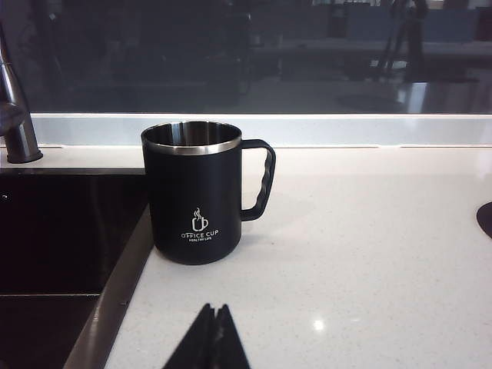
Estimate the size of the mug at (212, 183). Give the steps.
Real size ≈ 12.1 cm
Edges: (205, 122), (221, 258)
Size in pixels = √((221 − 205)² + (258 − 122)²) = 137 px
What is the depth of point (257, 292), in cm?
27.5
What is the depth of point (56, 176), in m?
0.473
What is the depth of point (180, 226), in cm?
26.6
